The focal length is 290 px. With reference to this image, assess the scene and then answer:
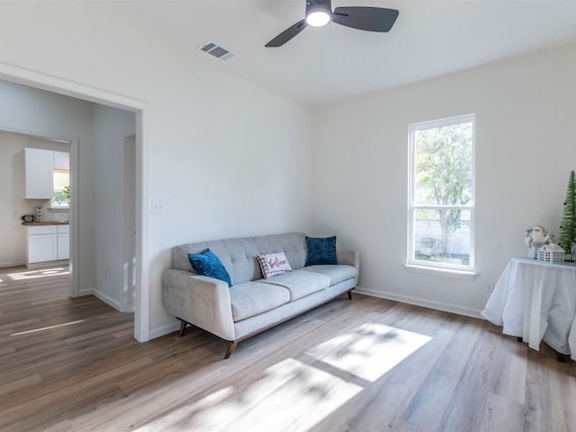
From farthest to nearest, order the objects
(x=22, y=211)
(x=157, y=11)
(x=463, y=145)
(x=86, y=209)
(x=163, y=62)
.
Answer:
1. (x=22, y=211)
2. (x=86, y=209)
3. (x=463, y=145)
4. (x=163, y=62)
5. (x=157, y=11)

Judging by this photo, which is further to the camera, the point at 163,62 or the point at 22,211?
the point at 22,211

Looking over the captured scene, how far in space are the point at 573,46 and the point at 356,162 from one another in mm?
2496

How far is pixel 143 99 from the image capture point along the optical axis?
279cm

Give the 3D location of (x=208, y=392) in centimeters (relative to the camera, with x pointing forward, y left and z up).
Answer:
(201, 54, -120)

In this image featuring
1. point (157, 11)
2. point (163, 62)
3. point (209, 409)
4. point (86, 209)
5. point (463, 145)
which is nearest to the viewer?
point (209, 409)

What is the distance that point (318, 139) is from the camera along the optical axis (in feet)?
15.8

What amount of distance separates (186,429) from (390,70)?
3839mm

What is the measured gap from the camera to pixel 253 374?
223 centimetres

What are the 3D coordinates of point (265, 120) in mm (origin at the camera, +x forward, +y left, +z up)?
(4107, 307, 1334)

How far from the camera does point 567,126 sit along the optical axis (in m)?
2.88

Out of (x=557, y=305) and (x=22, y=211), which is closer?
(x=557, y=305)

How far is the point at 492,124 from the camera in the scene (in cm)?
327

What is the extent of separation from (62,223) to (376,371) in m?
7.19

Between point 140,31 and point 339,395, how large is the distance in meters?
3.48

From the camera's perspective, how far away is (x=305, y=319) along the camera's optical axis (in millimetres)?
3341

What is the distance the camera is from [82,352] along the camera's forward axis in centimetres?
256

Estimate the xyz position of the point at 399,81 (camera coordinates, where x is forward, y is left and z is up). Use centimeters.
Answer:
(372, -143, 172)

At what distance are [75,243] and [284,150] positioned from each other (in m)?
3.28

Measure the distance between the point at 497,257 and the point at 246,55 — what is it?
356cm

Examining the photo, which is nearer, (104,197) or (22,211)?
(104,197)

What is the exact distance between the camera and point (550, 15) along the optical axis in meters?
2.41

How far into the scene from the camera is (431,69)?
3.37 metres
